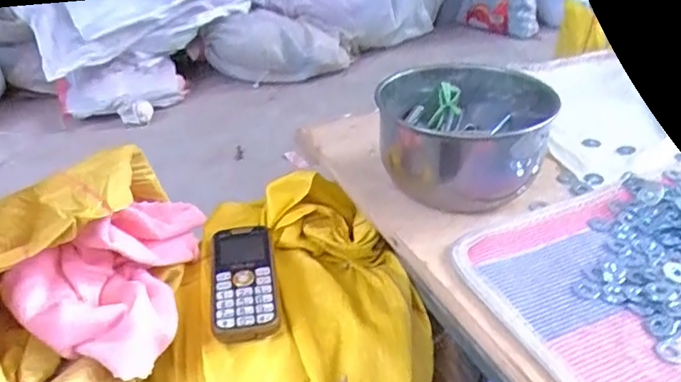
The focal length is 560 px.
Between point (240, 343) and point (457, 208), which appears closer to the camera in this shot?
point (240, 343)

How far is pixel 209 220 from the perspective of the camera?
591 mm

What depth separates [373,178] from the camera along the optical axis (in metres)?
0.608

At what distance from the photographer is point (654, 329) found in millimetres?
398

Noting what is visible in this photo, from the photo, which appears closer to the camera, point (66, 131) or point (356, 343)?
point (356, 343)

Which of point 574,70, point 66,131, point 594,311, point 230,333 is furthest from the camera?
point 66,131

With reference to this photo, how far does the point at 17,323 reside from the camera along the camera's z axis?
0.441 metres

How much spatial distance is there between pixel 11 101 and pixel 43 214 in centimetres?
143.1

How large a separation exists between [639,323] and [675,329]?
0.074 feet

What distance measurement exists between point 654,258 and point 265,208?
0.381 m

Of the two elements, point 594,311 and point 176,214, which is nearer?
point 594,311

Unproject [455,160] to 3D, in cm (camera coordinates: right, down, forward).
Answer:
(10.7, -2.8, 52.4)

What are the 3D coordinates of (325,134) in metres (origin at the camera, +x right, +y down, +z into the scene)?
(-0.018, -0.069, 0.685)

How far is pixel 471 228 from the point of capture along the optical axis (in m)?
0.504

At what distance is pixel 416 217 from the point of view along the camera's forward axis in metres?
0.533

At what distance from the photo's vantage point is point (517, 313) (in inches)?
16.06

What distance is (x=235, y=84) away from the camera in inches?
87.65

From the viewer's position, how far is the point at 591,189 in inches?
22.09

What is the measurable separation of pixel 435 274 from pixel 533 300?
7.8 centimetres

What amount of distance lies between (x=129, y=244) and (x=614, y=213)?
0.435 meters

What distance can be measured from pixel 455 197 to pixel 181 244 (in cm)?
26.9

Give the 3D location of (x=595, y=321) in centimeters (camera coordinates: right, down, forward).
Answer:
(18.4, 9.5, 40.5)

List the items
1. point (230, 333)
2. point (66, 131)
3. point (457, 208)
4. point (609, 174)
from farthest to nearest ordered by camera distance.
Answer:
point (66, 131), point (609, 174), point (457, 208), point (230, 333)
